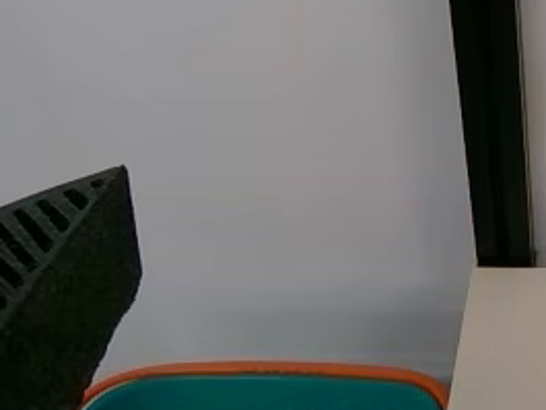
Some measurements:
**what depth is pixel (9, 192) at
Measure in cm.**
Approx. 75.0 centimetres

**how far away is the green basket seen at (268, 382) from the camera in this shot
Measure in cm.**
Approx. 60.0 centimetres

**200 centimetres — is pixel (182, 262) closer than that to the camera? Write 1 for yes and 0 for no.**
1

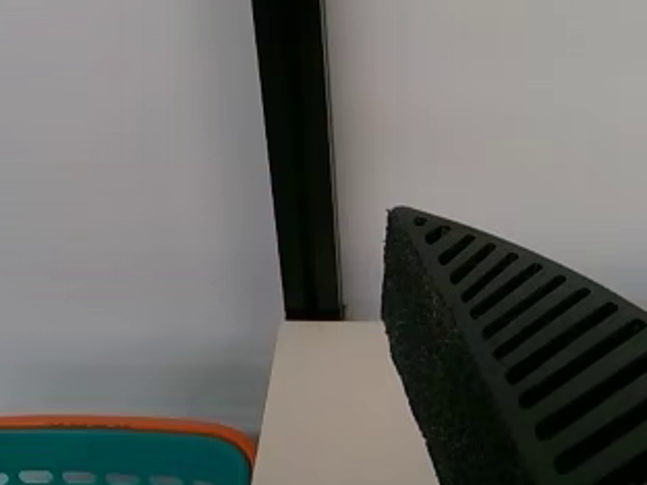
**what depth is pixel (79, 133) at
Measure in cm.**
Approx. 57.9 centimetres

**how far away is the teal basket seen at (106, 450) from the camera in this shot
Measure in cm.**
Approx. 57.9 centimetres

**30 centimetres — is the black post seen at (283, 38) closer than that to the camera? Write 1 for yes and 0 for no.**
0

